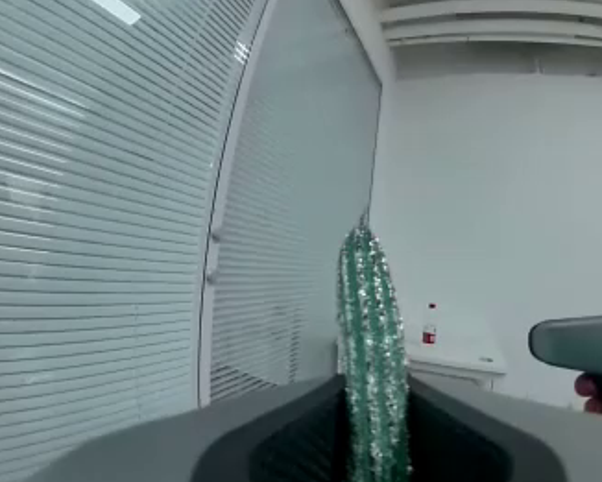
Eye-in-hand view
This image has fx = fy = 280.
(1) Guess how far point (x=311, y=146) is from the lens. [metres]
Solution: 1.054 metres or so.
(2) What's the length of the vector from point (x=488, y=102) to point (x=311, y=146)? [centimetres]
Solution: It comes to 145.5 centimetres.
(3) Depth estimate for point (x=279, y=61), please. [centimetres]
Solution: It's roughly 85.0 centimetres from the lens.
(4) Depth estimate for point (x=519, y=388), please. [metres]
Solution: 1.286 metres.
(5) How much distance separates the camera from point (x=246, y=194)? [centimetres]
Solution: 80.1 centimetres or so.
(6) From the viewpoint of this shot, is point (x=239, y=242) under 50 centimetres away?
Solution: no
